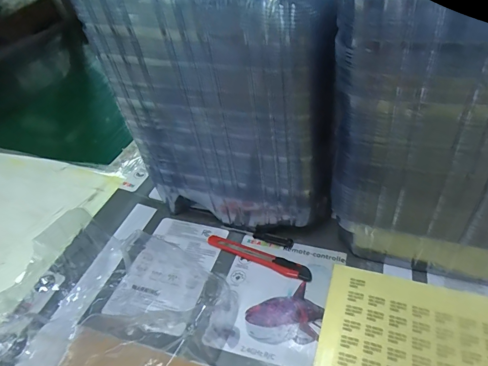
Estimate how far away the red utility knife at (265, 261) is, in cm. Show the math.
Opposite edges: (208, 237), (312, 278)
True size parallel to the image plane ≈ 12.3 cm
Apparent size = √((312 − 208)² + (278 − 237)²) = 112 px
Focal length ≈ 340 px
Distance = focal length × true size ÷ apparent size = 340 × 12.3 ÷ 112 = 37.3 cm
